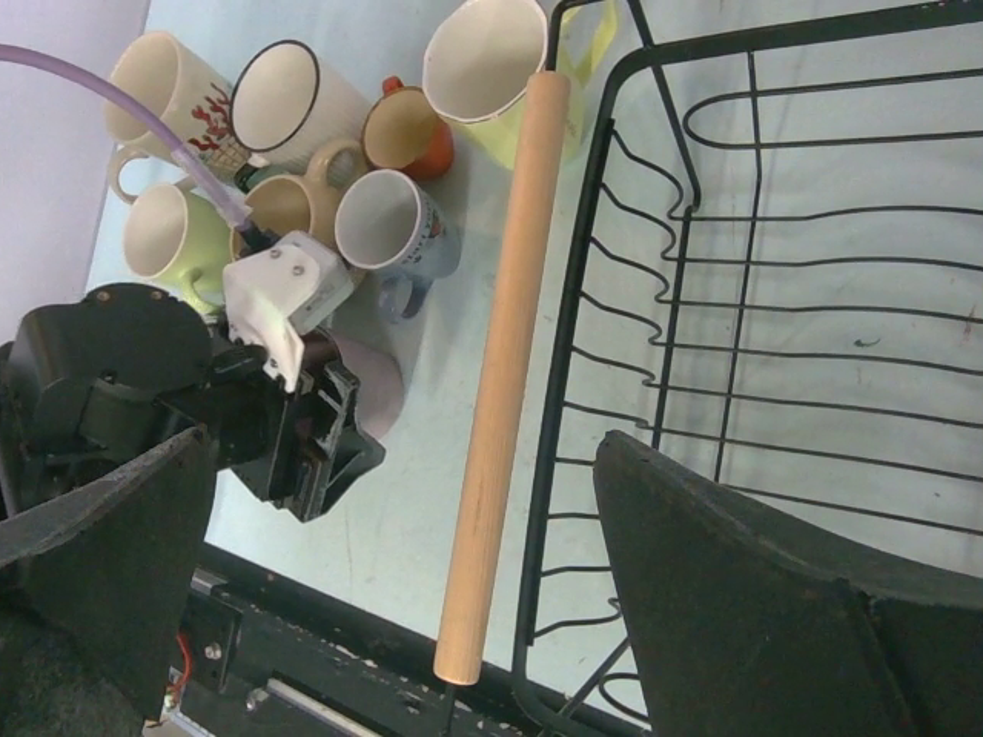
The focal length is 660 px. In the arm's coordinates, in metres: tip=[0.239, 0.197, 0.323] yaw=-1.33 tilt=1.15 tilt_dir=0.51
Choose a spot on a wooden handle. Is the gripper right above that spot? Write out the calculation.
Wooden handle: at (506, 353)
Where the gripper would land: (667, 472)
Offset right in the image ≈ -0.022 m
Offset up in the image ≈ 0.044 m
Image right, in the arm's axes = (cos(yaw), sin(yaw)) = (cos(-1.33), sin(-1.33)) = (0.238, -0.971)
Image up, in the arm's axes = (-sin(yaw), cos(yaw)) = (0.971, 0.238)
Move = offset right × image right + offset up × image up = -0.022 × (0.238, -0.971) + 0.044 × (0.971, 0.238) = (0.037, 0.032) m
Goal = tip + move = (0.239, 0.197) + (0.037, 0.032) = (0.276, 0.229) m
Distance to move = √(0.037² + 0.032²) = 0.049 m
Lined up (within 0.02 m)? 0.049 ≥ 0.02, so no
